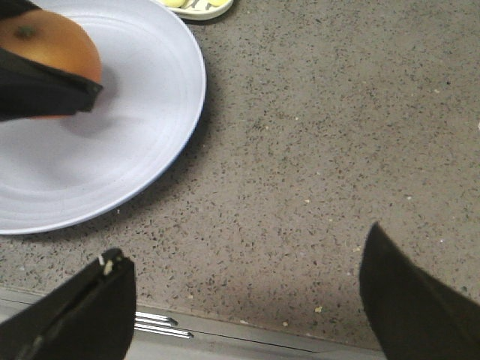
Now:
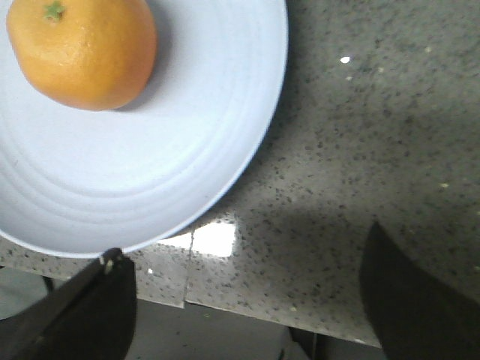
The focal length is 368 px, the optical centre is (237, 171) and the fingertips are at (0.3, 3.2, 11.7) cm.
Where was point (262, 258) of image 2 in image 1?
[168, 255]
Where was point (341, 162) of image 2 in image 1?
[238, 184]
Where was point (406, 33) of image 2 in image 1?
[283, 108]
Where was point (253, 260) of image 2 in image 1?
[161, 257]
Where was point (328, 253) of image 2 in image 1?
[223, 250]
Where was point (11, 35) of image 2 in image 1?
out of view
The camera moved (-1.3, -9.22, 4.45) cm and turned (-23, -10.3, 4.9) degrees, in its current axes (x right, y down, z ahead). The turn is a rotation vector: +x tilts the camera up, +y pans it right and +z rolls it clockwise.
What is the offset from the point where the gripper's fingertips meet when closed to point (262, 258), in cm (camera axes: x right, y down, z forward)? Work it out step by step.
Same point in image 1: (168, 255)
Lens distortion: small
With the camera's turn undone = (168, 255) rotated by (23, 10.3, -4.9) degrees = (237, 107)
Disparity in y = 107 − 258 = -151 px
Pixels from centre = 107 − 171 = -64 px
Depth = (focal length × move down − pixels from centre × move ahead) ÷ disparity = (368 × (-9.22) − (-64) × 4.45) ÷ (-151) = (-3392.96 − (-284.8)) ÷ (-151) = -3108.16 ÷ (-151) = 20.6 cm
Right of the camera = (x − centre x) × depth ÷ focal length = (262 − 237) × 20.6 ÷ 368 = 1.4 cm
Down from the camera = (y − centre y) × depth ÷ focal length = (258 − 171) × 20.6 ÷ 368 = 4.9 cm
From the fingertips = (right, down, depth) − fingertips = (1.4, 4.9, 20.6) − (0.3, 3.2, 11.7) = (1.1, 1.7, 8.9) cm
Would the fingertips close on that exact spot? no
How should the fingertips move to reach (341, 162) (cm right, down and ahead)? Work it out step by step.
Same point in image 1: (238, 184)
Lens distortion: small
With the camera's turn undone = (238, 184) rotated by (23, 10.3, -4.9) degrees = (303, 25)
Disparity in y = 25 − 162 = -137 px
Pixels from centre = 25 − 171 = -146 px
Depth = (focal length × move down − pixels from centre × move ahead) ÷ disparity = (368 × (-9.22) − (-146) × 4.45) ÷ (-137) = (-3392.96 − (-649.7)) ÷ (-137) = -2743.26 ÷ (-137) = 20.0 cm
Right of the camera = (x − centre x) × depth ÷ focal length = (341 − 237) × 20.0 ÷ 368 = 5.7 cm
Down from the camera = (y − centre y) × depth ÷ focal length = (162 − 171) × 20.0 ÷ 368 = -0.5 cm
From the fingertips = (right, down, depth) − fingertips = (5.7, -0.5, 20.0) − (0.3, 3.2, 11.7) = (5.4, -3.7, 8.3) cm
Would the fingertips close on that exact spot? no
